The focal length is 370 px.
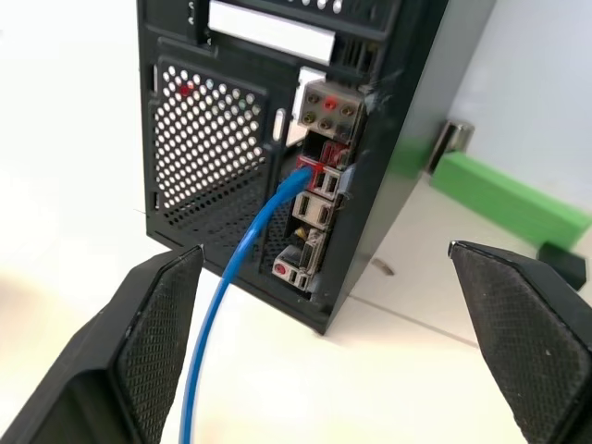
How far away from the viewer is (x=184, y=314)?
8.7 cm

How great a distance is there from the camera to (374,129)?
7.44 inches

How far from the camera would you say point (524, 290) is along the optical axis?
71 mm

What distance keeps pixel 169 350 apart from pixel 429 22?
160 mm

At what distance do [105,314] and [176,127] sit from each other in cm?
21.0

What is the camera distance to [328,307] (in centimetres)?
26.3

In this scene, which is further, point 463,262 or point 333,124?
point 333,124

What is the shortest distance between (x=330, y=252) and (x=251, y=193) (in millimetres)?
67

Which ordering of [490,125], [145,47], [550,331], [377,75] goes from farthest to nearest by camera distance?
[490,125] → [145,47] → [377,75] → [550,331]

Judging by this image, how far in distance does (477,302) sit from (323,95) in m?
0.140

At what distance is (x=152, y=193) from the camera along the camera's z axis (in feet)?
0.977

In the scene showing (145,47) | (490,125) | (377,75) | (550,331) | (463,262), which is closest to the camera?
(550,331)

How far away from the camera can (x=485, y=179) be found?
484 millimetres

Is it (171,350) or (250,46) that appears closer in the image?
(171,350)

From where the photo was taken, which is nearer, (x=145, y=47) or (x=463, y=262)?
(x=463, y=262)

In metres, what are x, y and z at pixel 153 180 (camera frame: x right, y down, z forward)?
(-0.110, -0.033, 0.290)

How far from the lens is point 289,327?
0.279 metres

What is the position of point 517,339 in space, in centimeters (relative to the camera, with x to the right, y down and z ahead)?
(4.6, 2.4, 7.3)

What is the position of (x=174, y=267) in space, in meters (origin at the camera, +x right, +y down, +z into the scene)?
(-0.026, 0.010, 0.081)

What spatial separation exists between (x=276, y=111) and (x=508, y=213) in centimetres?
40.0

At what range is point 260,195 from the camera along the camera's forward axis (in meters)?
0.247

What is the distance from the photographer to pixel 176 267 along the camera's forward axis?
0.082 metres

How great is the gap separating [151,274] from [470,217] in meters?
0.512
